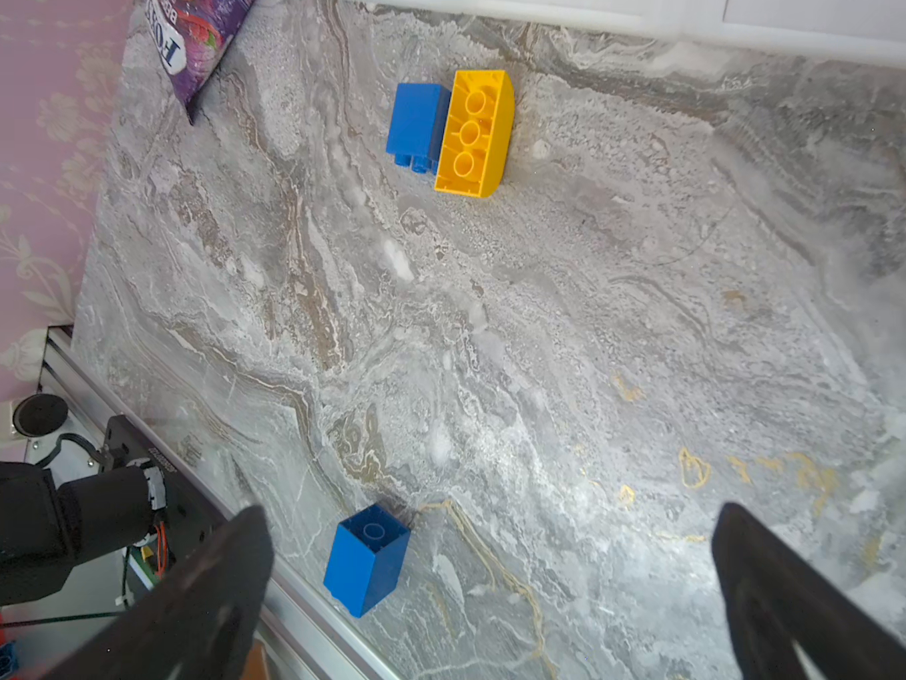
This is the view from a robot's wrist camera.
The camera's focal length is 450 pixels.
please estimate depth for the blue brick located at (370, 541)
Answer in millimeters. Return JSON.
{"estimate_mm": 267}

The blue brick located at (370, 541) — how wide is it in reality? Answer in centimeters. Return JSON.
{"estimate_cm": 4.3}

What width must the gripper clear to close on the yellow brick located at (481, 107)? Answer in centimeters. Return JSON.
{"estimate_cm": 3.8}

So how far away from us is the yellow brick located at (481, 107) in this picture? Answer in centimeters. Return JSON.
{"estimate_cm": 25.6}

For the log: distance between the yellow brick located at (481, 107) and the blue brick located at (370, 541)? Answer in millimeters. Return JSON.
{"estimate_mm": 245}

